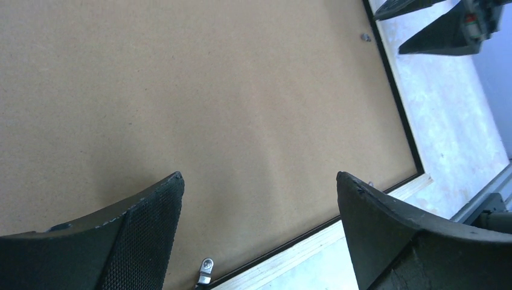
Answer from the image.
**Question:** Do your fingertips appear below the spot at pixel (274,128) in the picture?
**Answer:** yes

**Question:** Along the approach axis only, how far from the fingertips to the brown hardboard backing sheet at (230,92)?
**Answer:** 0.088 meters

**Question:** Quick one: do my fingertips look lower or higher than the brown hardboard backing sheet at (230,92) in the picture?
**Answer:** lower

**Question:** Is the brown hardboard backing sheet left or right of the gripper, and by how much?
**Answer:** 0.024 meters left

